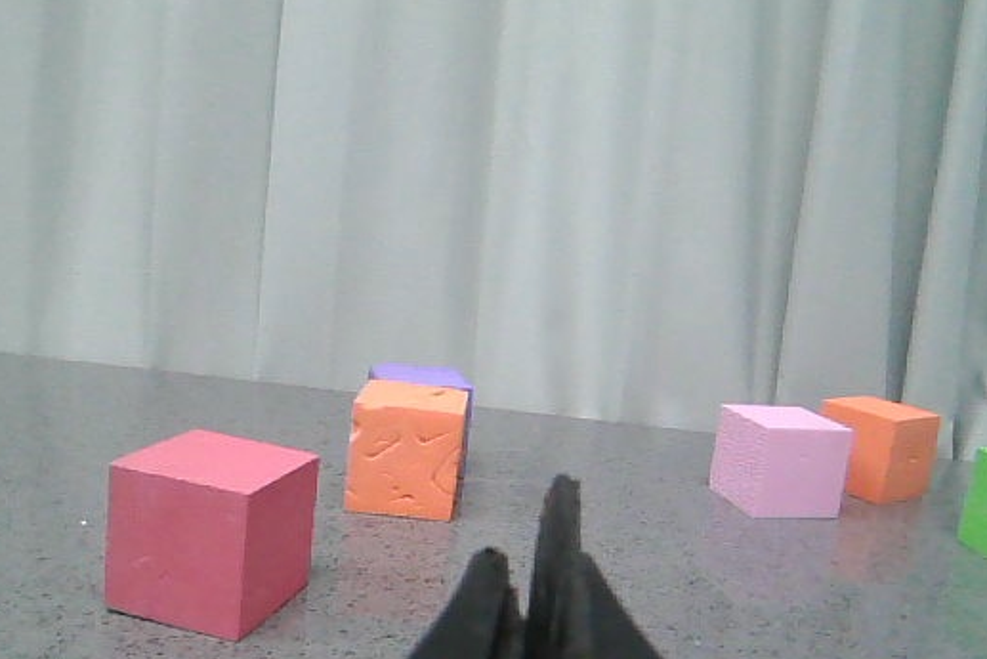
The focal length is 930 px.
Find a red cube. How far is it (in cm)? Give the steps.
Pixel: (210, 512)
Edge pixels: (107, 525), (310, 543)
Apparent size = sqrt((310 - 107)^2 + (543 - 525)^2) = 204 px
Actual size ≈ 8.1 cm
Distance from the camera = focal length * actual size / apparent size = 930 * 8.1 / 204 = 36.9 cm
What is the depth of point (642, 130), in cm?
75.8
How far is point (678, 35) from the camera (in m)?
0.748
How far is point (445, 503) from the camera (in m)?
0.514
